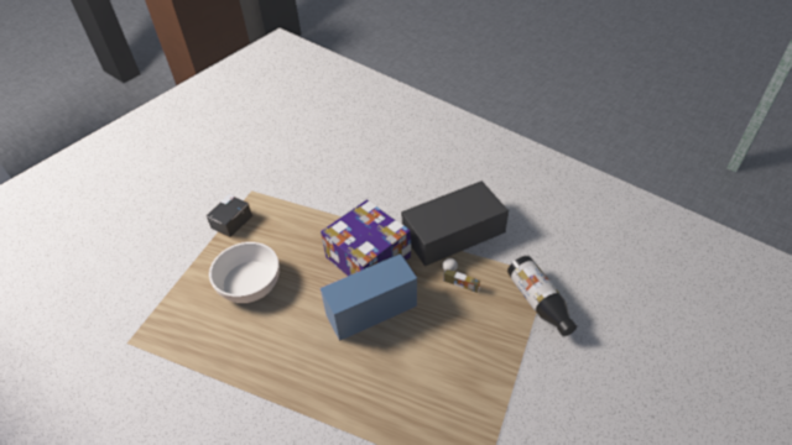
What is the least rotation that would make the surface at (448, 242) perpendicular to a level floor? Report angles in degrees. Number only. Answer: 1
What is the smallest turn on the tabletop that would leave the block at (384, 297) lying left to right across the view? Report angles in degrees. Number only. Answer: 27
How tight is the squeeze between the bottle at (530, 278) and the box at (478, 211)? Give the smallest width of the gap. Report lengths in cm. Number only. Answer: 9.3
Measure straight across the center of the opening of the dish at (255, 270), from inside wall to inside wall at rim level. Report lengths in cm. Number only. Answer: 11.5
